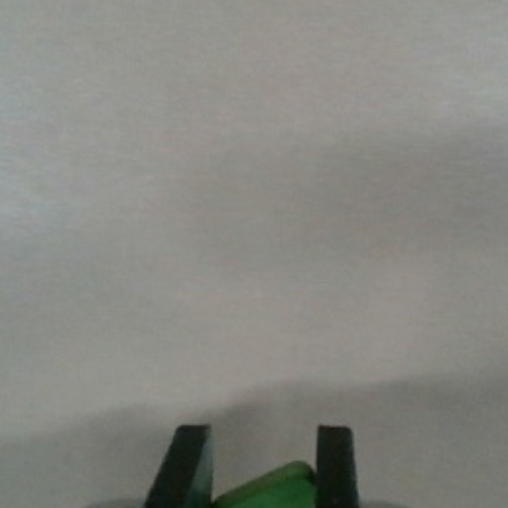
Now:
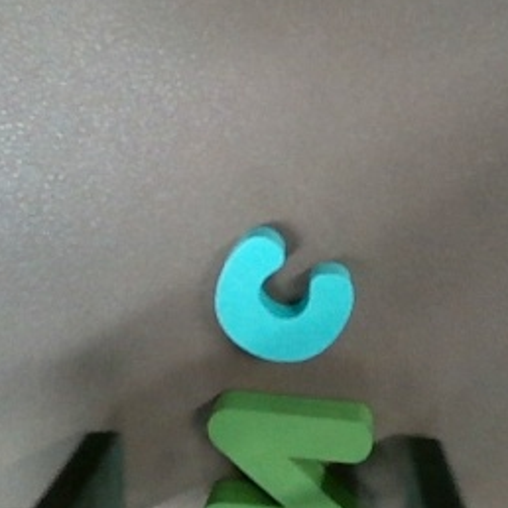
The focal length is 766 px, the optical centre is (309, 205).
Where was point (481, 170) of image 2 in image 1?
out of view
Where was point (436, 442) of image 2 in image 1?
on the gripper
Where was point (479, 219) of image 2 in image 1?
out of view
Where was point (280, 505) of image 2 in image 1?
out of view
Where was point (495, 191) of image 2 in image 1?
out of view
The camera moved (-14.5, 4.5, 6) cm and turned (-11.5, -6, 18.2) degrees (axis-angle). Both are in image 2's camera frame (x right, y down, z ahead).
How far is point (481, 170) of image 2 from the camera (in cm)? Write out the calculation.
Match in image 1: out of view, so can't triangulate
Estimated depth ~ 14.5 cm
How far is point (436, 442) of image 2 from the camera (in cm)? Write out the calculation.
Match in image 1: it moves with the camera, so can't triangulate
Estimated depth ~ 15.2 cm
